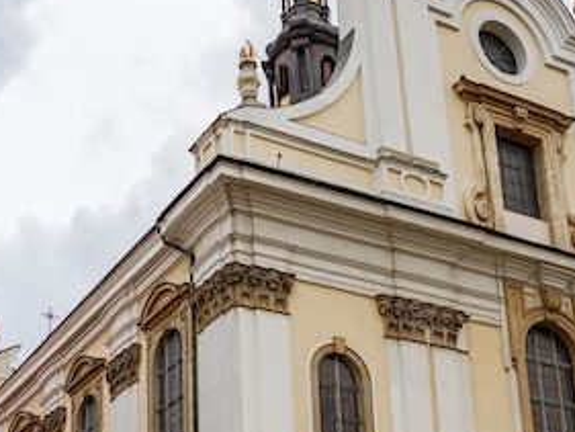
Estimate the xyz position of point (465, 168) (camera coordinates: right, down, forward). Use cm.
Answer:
(342, -91, 2515)

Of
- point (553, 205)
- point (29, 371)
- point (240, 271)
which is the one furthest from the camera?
point (29, 371)

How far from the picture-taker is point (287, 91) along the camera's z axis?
121ft

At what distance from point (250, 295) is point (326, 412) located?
2.29 m

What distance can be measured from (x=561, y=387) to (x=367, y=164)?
224 inches

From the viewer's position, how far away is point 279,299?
21365 millimetres

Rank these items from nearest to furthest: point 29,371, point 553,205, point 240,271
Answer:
point 240,271 < point 553,205 < point 29,371

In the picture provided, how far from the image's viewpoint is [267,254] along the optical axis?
2161 centimetres

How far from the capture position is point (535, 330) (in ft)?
81.2

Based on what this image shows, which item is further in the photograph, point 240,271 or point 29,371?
point 29,371

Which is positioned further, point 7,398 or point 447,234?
point 7,398

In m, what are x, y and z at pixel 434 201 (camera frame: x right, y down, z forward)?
(2.72, -0.26, 24.09)

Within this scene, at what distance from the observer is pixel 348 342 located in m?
21.9

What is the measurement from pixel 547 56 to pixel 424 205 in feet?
20.0

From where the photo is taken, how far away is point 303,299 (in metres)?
21.8

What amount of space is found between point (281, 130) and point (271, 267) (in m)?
2.71

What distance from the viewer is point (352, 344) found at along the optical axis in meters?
22.0

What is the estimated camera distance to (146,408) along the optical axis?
23.8 m

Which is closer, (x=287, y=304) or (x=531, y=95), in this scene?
(x=287, y=304)

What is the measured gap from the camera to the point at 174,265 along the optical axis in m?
23.5

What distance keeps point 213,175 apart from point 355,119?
393 centimetres

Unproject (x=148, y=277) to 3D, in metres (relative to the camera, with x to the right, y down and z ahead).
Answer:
(-2.66, 1.17, 24.61)

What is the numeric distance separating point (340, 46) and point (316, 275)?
540cm
